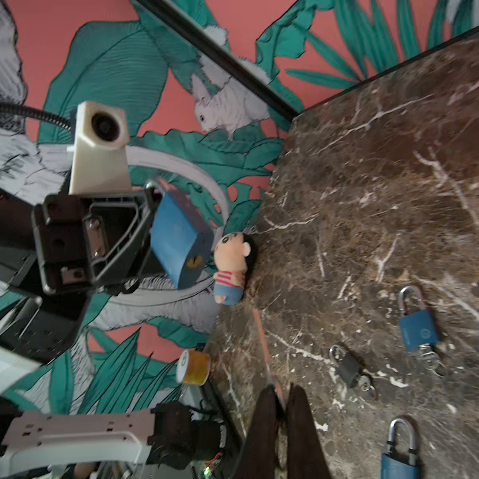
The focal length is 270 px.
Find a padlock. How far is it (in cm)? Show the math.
Position in the image: (180, 238)
Opposite edges: (160, 203), (201, 272)
Span in pixels = √((201 - 160)² + (272 - 203)²) = 80 px
Physical span ≈ 4.5 cm
Depth = focal length × physical span / span in pixels = 270 × 4.5 / 80 = 15.2 cm
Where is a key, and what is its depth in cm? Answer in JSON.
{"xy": [364, 386], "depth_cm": 33.6}
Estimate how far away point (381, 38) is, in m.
0.50
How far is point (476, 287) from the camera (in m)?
0.28
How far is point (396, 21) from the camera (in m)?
0.46
